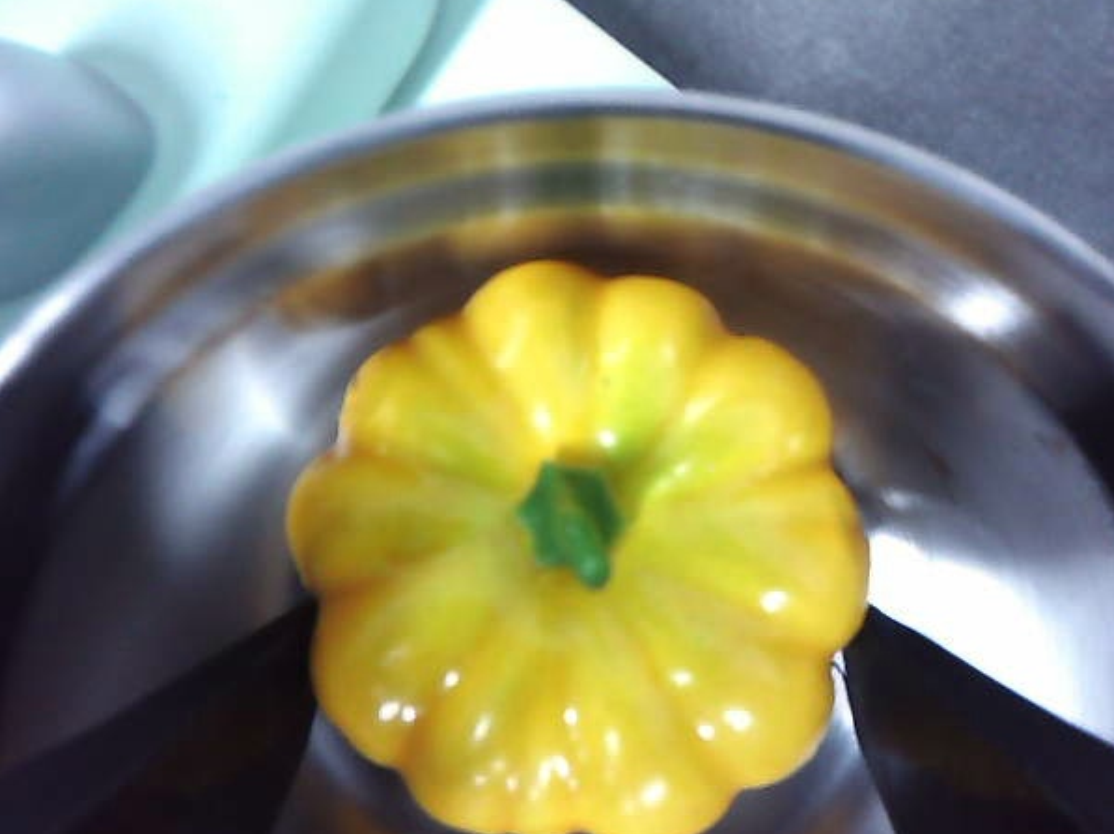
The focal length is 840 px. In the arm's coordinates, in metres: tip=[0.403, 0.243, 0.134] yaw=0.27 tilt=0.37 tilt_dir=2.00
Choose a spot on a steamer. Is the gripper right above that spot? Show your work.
Steamer: pixel (1014, 542)
Where the gripper would land: (587, 626)
Offset right in the picture ≈ 0.073 m
Offset up in the picture ≈ 0.010 m
Picture right, in the arm's axes = (cos(yaw), sin(yaw)) = (cos(0.27), sin(0.27)) = (0.964, 0.267)
Picture up, in the arm's axes = (-sin(yaw), cos(yaw)) = (-0.267, 0.964)
Move = offset right × picture right + offset up × picture up = 0.073 × (0.964, 0.267) + 0.010 × (-0.267, 0.964) = (0.068, 0.029) m
Target = tip + move = (0.403, 0.243) + (0.068, 0.029) = (0.471, 0.272) m
Length of the move = √(0.068² + 0.029²) = 0.074 m
Lined up (within 0.02 m)? 0.074 ≥ 0.02, so no
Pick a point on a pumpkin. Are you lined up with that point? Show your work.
Pumpkin: pixel (575, 560)
Where the gripper would land: (587, 626)
Offset right in the picture ≈ 0.000 m
Offset up in the picture ≈ 0.015 m
Picture right, in the arm's axes = (cos(yaw), sin(yaw)) = (cos(0.27), sin(0.27)) = (0.964, 0.267)
Picture up, in the arm's axes = (-sin(yaw), cos(yaw)) = (-0.267, 0.964)
Move = offset right × picture right + offset up × picture up = 0.000 × (0.964, 0.267) + 0.015 × (-0.267, 0.964) = (-0.004, 0.014) m
Target = tip + move = (0.403, 0.243) + (-0.004, 0.014) = (0.399, 0.257) m
Length of the move = √((-0.004)² + 0.014²) = 0.015 m
Lined up (within 0.02 m)? 0.015 < 0.02, so yes
